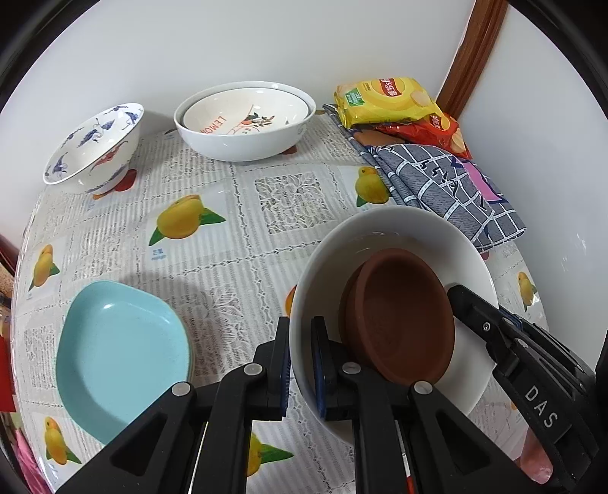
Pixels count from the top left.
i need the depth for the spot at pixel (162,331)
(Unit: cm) About 16.9 cm from the camera.
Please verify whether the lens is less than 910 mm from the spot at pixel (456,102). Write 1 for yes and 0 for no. 1
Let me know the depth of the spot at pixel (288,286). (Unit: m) Close to 0.220 m.
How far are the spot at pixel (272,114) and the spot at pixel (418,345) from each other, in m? My estimate is 0.375 m.
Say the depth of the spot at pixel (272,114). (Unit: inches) Roughly 12.7 in.
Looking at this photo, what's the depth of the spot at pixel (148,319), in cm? Approximately 17.0 cm.
